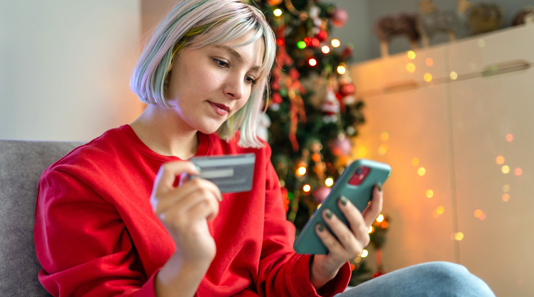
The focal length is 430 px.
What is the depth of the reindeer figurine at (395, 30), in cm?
234.4
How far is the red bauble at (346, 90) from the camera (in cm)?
222.5
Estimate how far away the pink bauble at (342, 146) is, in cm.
215.4
